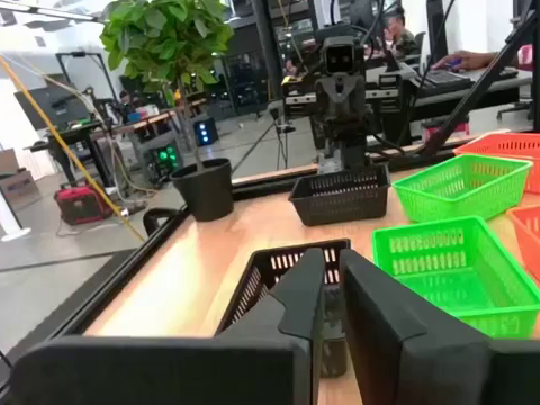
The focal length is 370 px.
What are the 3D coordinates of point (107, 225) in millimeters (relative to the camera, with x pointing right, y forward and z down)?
(-1625, 3765, 233)

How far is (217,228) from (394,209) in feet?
1.039

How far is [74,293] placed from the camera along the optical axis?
2.492m

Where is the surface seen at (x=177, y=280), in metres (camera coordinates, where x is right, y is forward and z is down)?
(-0.132, 0.531, 0.112)

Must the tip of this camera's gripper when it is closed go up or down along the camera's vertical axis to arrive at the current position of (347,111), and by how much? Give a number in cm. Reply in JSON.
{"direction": "up", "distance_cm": 15.4}

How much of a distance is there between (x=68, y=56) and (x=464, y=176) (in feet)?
16.754

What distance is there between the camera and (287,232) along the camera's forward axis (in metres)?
0.589

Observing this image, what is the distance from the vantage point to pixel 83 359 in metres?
0.037

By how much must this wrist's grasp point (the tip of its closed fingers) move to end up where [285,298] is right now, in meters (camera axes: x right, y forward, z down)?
(-0.015, -0.034, -0.001)

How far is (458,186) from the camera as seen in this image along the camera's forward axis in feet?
1.841

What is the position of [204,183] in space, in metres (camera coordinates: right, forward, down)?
(-0.121, 0.688, -0.034)

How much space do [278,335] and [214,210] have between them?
0.665m

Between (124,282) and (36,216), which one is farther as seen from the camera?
(36,216)

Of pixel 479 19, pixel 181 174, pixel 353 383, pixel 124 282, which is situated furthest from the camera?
pixel 479 19

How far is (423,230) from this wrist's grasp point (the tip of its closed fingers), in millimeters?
311

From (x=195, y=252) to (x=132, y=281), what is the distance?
10.3 centimetres

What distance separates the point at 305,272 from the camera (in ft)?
0.289

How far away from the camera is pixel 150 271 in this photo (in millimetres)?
583

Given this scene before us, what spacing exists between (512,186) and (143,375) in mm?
540

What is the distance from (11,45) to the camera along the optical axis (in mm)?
4468

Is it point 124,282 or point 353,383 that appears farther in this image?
point 124,282

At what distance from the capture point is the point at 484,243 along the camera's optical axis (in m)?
0.339

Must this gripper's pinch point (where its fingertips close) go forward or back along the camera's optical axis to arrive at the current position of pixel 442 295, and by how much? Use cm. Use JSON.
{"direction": "forward", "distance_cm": 24.4}

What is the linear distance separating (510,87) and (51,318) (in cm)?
255.2

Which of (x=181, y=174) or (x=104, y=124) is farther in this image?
(x=104, y=124)

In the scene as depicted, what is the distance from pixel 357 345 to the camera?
0.271 ft

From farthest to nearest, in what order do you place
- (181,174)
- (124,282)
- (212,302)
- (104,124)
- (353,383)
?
(104,124), (181,174), (124,282), (212,302), (353,383)
